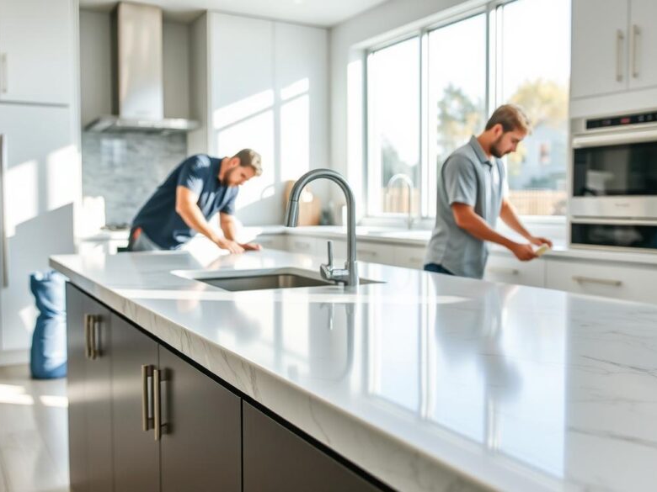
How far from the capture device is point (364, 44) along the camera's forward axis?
18.2 ft

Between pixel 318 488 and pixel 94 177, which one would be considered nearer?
pixel 318 488

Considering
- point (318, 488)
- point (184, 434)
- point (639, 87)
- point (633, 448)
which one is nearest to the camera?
point (633, 448)

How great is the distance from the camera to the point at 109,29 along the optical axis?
17.8 ft

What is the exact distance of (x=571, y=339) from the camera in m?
1.08

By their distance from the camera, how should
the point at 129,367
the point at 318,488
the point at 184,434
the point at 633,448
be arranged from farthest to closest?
the point at 129,367, the point at 184,434, the point at 318,488, the point at 633,448

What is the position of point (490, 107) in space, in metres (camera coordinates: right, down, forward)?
(1.03, -0.89, 4.43)

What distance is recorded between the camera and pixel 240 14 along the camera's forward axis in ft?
17.8

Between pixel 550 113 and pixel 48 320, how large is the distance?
10.4ft

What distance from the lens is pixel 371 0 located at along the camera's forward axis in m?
5.14

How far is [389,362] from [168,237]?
289 centimetres

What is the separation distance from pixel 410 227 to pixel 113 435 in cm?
345

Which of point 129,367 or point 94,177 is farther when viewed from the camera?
point 94,177

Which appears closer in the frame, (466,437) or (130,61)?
(466,437)

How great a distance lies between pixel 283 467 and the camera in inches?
35.7

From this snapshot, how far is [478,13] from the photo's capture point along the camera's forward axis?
4.57 meters

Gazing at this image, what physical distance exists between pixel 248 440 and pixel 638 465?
0.60 metres

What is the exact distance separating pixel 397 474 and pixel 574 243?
294cm

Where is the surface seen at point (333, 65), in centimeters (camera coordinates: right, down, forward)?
(4, -153, 587)

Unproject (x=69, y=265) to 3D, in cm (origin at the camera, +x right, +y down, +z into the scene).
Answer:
(-88, 7, 235)

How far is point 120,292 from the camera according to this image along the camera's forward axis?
65.9 inches

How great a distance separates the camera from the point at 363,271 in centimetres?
214

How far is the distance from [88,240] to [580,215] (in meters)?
3.06
